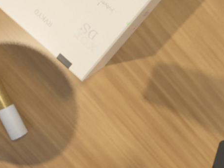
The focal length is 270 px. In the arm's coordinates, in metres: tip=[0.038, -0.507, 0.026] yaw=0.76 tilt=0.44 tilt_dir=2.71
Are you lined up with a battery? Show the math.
Battery: at (3, 104)
Where the gripper would land: (130, 99)
Gap right in the image ≈ -0.076 m
Gap up in the image ≈ -0.003 m
Image right, in the arm's axes = (cos(yaw), sin(yaw)) = (cos(0.76), sin(0.76)) = (0.725, 0.689)
Image up, in the arm's axes = (-sin(yaw), cos(yaw)) = (-0.689, 0.725)
Move = gap right · image right + gap up · image up = -0.076 · (0.725, 0.689) + (-0.003) · (-0.689, 0.725) = (-0.053, -0.055) m
Target = tip + move = (0.038, -0.507) + (-0.053, -0.055) = (-0.015, -0.562) m
Distance to move = √((-0.053)² + (-0.055)²) = 0.076 m
Lined up (within 0.02 m)? 0.076 ≥ 0.02, so no
